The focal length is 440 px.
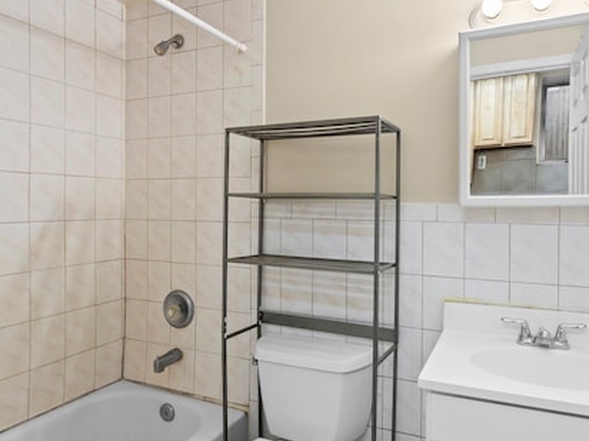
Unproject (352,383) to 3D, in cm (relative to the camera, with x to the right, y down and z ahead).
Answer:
(21, 57, 154)

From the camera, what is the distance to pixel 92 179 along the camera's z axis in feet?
7.00

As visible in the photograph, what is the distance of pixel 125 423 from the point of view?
2.15 metres

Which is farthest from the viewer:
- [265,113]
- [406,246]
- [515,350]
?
[265,113]

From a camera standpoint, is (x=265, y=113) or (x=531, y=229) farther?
(x=265, y=113)

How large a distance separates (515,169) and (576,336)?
0.57 m

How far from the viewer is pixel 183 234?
2106 mm

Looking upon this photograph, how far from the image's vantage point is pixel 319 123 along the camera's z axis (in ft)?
4.94

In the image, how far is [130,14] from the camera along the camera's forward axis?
2.24 meters

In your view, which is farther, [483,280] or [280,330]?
[280,330]

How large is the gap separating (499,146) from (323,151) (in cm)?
67

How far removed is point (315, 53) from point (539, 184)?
3.27ft

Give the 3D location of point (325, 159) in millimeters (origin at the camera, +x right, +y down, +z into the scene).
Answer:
(130, -246, 1773)

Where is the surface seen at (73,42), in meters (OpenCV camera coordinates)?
(-0.94, -0.77, 2.04)

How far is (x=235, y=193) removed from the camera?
6.25 feet

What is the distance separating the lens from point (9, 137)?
1822mm

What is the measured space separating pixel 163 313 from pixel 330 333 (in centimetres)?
85

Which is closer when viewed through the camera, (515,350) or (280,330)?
(515,350)

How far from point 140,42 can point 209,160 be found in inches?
28.0

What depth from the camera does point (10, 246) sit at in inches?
72.1

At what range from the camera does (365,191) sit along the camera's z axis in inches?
66.6

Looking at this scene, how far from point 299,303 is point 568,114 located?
3.92 ft

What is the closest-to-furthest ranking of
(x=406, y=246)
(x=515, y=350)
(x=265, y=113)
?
(x=515, y=350) < (x=406, y=246) < (x=265, y=113)
